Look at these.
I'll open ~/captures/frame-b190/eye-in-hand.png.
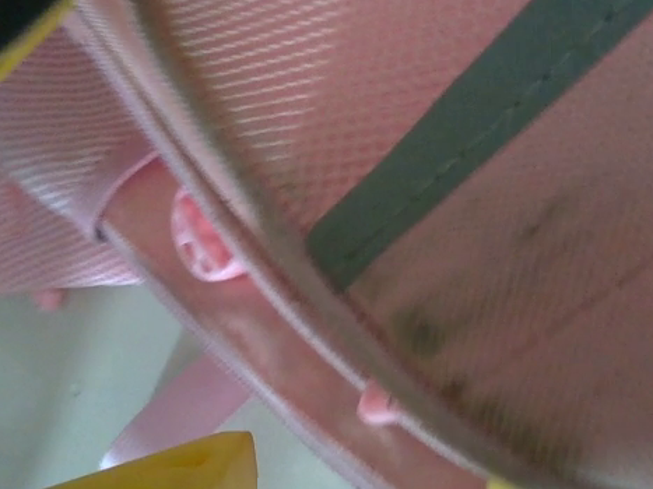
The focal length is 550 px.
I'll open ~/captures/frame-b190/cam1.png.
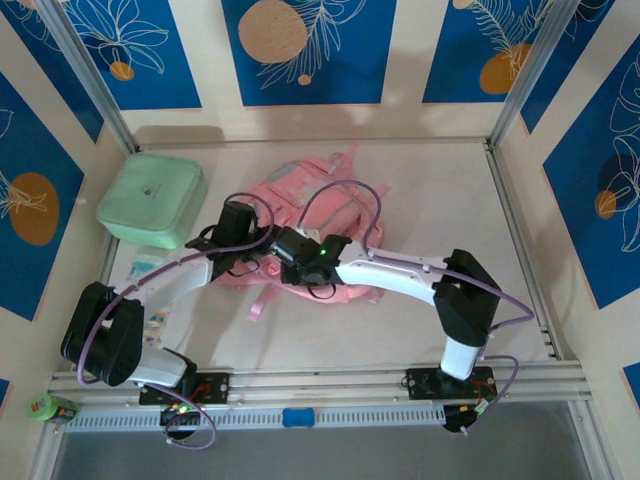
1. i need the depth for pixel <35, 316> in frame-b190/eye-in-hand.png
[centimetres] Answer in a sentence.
The estimated depth of pixel <35, 316> in frame-b190/eye-in-hand.png from the camera is 22.8 cm.
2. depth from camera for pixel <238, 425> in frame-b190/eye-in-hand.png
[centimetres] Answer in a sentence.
The z-distance from the camera to pixel <238, 425> in frame-b190/eye-in-hand.png is 20.1 cm.
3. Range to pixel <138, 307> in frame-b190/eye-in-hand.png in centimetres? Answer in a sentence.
The camera's distance to pixel <138, 307> in frame-b190/eye-in-hand.png comes out to 21.3 cm.
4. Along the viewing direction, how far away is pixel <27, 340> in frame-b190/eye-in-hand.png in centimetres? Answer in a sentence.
Pixel <27, 340> in frame-b190/eye-in-hand.png has a depth from the camera of 23.0 cm.
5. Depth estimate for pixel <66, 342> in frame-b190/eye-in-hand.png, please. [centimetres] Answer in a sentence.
Pixel <66, 342> in frame-b190/eye-in-hand.png appears at a camera distance of 22.4 cm.
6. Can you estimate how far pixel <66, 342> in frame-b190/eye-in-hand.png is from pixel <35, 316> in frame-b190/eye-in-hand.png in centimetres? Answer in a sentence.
The segment joining pixel <35, 316> in frame-b190/eye-in-hand.png and pixel <66, 342> in frame-b190/eye-in-hand.png has a length of 1.7 cm.
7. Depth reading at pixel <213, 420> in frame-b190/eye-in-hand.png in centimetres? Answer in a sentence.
The range from the camera to pixel <213, 420> in frame-b190/eye-in-hand.png is 20.4 cm.
